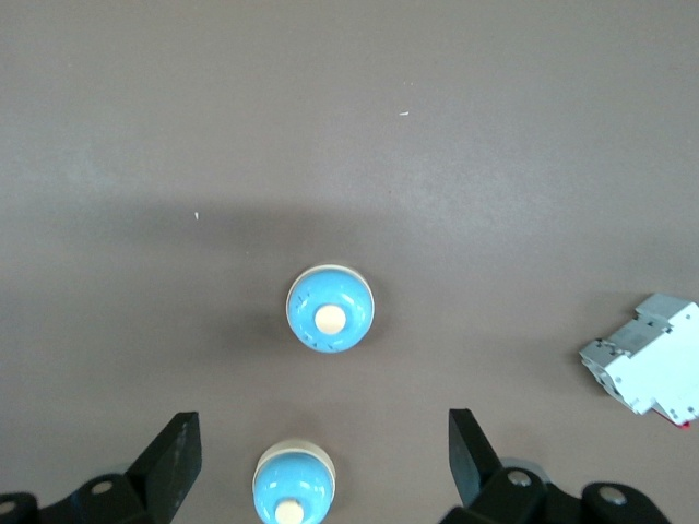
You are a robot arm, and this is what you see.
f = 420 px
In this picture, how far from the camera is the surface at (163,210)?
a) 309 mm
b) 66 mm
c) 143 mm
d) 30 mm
a
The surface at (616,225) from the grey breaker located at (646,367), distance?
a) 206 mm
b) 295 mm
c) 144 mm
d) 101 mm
d
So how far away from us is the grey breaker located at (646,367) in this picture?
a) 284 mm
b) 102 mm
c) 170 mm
a
